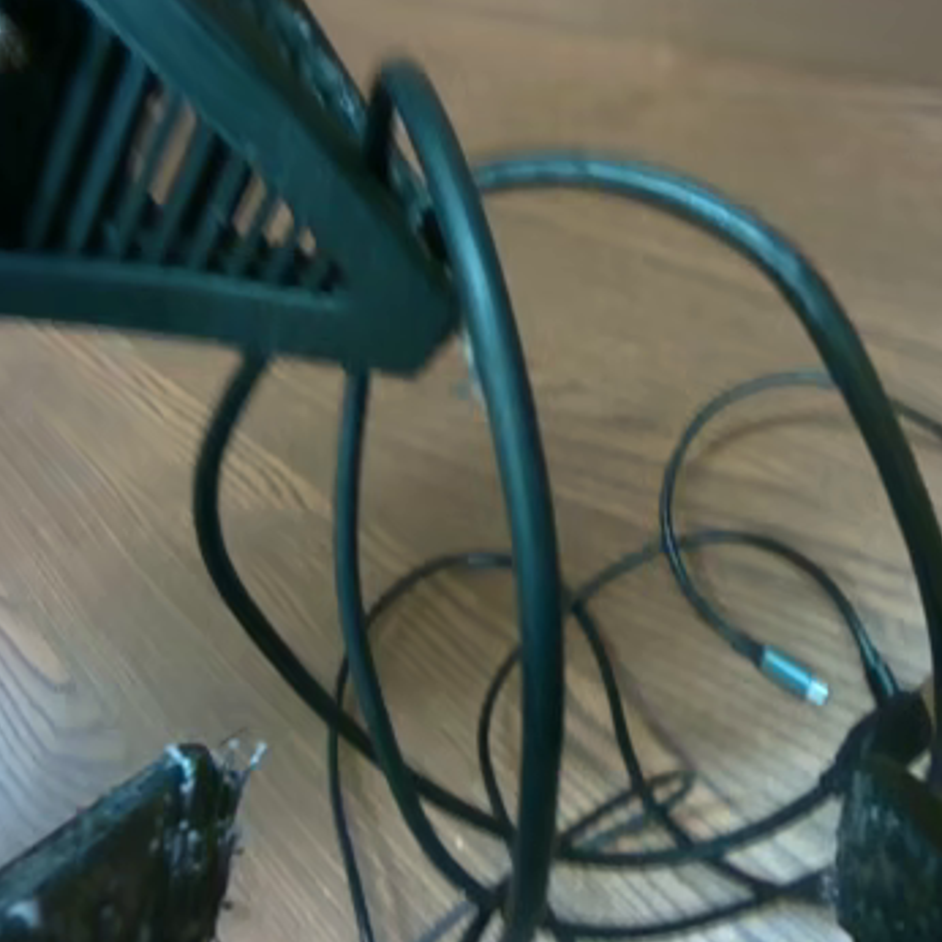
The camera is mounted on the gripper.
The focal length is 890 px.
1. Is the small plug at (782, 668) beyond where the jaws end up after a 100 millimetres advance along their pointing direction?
yep
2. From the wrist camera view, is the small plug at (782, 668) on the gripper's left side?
nope
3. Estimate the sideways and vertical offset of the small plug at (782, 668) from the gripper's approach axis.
90 millimetres right, 141 millimetres down
